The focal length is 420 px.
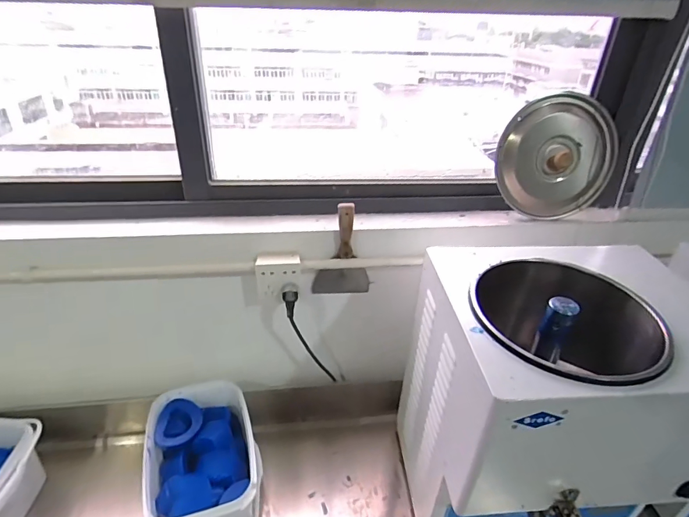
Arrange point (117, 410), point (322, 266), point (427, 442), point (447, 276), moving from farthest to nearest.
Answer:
point (117, 410), point (322, 266), point (427, 442), point (447, 276)

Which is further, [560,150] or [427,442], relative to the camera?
[560,150]

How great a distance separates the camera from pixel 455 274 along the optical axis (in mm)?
669

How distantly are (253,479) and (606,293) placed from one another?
0.688 meters

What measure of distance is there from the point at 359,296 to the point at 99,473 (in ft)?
2.361

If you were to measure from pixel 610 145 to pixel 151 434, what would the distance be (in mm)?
1144

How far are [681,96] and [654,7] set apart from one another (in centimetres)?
19.5

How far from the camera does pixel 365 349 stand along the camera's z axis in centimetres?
105.0

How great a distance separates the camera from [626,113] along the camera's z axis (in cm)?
87.2

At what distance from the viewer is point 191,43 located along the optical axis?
28.59 inches

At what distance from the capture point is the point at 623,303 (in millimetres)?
647

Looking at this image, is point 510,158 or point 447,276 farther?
point 510,158

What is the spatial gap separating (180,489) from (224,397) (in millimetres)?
251

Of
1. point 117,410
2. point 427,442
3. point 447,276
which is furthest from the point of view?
point 117,410

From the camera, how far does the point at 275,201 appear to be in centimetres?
90.0

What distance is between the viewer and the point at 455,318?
23.31 inches

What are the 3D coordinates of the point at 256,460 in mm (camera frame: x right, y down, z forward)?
(-172, 394, 817)

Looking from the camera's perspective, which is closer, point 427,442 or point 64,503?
point 427,442

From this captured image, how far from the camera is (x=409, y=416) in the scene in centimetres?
88.4

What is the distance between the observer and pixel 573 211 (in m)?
0.943

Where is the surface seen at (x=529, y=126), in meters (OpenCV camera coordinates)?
(0.395, -0.282, 0.890)

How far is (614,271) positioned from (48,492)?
4.096 feet

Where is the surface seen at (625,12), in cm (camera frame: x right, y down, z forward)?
(52.8, -46.1, 78.4)
